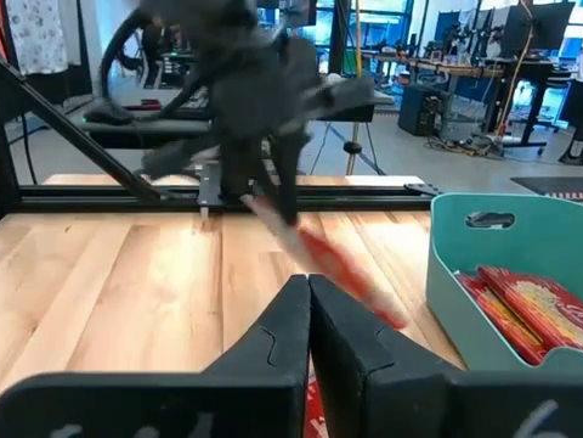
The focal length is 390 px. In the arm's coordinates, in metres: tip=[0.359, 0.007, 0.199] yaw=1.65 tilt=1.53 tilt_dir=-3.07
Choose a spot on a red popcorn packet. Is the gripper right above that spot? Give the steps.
Red popcorn packet: pixel (556, 315)
Going straight down, the gripper lands: below the image
Offset right in the image ≈ 0.271 m
Offset up in the image ≈ 0.214 m
Image right, in the arm's axes = (cos(yaw), sin(yaw)) = (cos(1.65), sin(1.65)) = (-0.079, 0.997)
Image up, in the arm's axes = (-sin(yaw), cos(yaw)) = (-0.997, -0.079)
Move = offset right × image right + offset up × image up = 0.271 × (-0.079, 0.997) + 0.214 × (-0.997, -0.079) = (-0.235, 0.253) m
New position = tip + move = (0.359, 0.007) + (-0.235, 0.253) = (0.124, 0.260) m
Length of the move = √((-0.235)² + 0.253²) = 0.345 m
Lined up (within 0.02 m)? 0.345 ≥ 0.02, so no
